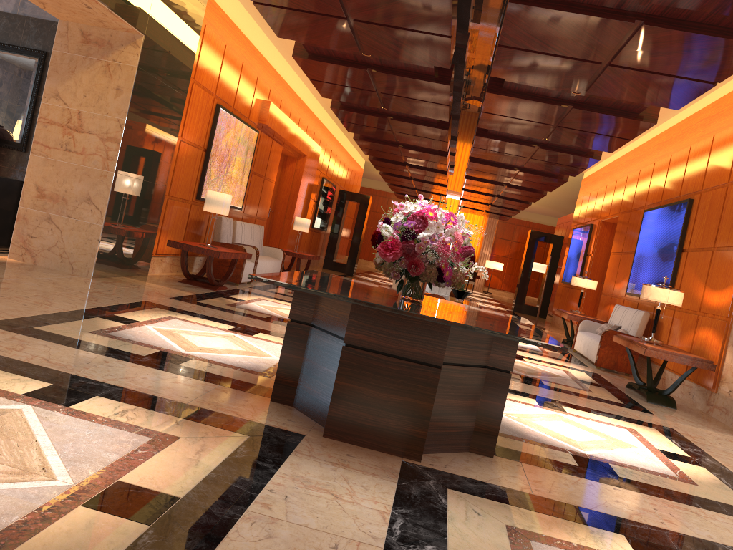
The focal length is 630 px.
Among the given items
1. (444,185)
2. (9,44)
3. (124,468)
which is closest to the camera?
(124,468)

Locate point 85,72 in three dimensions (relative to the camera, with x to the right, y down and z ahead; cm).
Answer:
(-313, -197, 706)

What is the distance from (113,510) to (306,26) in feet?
20.1

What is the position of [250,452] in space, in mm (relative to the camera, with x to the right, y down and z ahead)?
(-517, 907, 2839)

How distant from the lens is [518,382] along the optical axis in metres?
6.30

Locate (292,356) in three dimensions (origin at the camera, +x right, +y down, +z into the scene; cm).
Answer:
(-43, 63, 371)

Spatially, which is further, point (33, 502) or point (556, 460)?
point (556, 460)

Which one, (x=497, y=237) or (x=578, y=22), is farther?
(x=497, y=237)

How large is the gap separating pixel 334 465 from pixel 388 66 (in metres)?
6.49

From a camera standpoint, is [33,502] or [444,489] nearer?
[33,502]

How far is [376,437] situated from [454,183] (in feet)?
75.0

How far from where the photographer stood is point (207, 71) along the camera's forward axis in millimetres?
8892

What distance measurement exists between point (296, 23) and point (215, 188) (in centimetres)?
359

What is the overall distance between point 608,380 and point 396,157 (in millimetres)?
9051

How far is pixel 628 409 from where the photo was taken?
6.17m

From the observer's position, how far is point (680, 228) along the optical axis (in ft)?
28.9

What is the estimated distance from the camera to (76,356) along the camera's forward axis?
3767 mm

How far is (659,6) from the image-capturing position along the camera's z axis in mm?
5059

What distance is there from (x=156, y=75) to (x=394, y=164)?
33.5ft

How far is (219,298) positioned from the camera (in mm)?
7670

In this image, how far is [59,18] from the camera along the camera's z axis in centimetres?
704

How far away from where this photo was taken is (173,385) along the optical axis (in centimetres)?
360

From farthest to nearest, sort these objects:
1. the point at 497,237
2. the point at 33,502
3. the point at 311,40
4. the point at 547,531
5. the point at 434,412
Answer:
the point at 497,237 → the point at 311,40 → the point at 434,412 → the point at 547,531 → the point at 33,502
